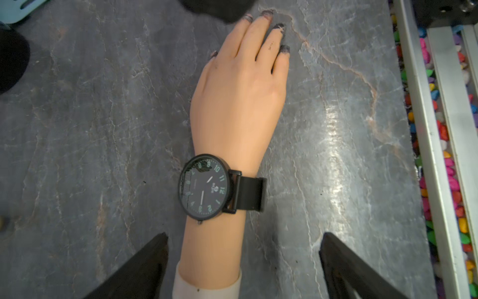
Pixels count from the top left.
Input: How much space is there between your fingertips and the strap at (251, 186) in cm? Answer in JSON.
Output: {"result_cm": 3.7}
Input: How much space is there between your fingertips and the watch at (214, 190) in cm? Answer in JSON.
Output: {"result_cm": 3.5}
